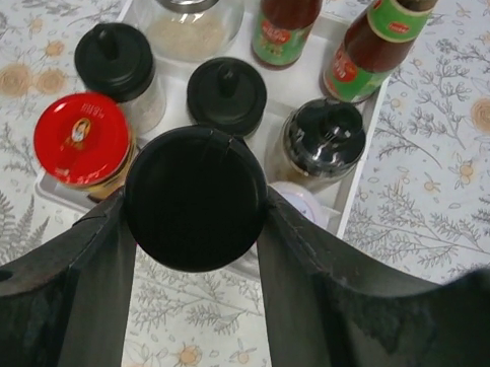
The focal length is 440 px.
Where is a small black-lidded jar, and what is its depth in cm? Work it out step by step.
Location: (225, 91)
Endpoints: (189, 82), (264, 106)
Apparent size = sqrt((264 - 189)**2 + (106 - 82)**2) = 79 px
Real size ~ 6.0 cm
Depth = focal length * real size / apparent size = 440 * 6.0 / 79 = 33.4 cm
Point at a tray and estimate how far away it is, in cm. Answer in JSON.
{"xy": [291, 83], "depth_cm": 45.4}
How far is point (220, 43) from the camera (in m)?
0.43
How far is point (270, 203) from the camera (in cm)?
12.4
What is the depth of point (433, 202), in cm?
42.1
